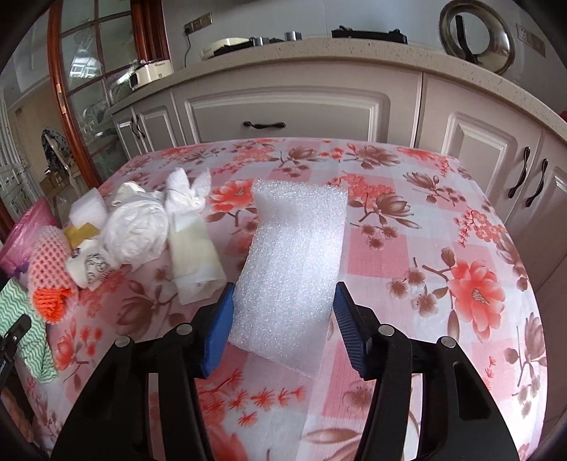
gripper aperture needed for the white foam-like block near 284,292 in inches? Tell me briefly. Maybe 2.2 inches.
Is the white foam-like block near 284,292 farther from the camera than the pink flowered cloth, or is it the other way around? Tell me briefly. The pink flowered cloth is deeper.
